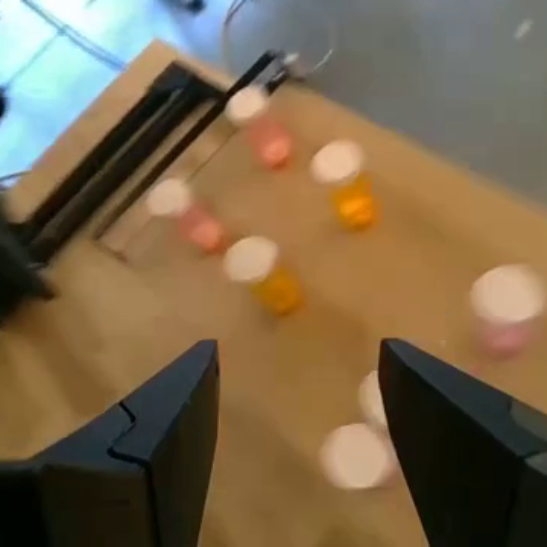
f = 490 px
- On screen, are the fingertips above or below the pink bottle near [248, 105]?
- Below.
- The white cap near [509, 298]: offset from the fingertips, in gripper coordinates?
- 9.6 cm right, 2.8 cm down and 9.7 cm forward.
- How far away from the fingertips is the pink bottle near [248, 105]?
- 24.5 cm.
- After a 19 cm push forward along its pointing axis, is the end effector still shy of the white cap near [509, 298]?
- No.
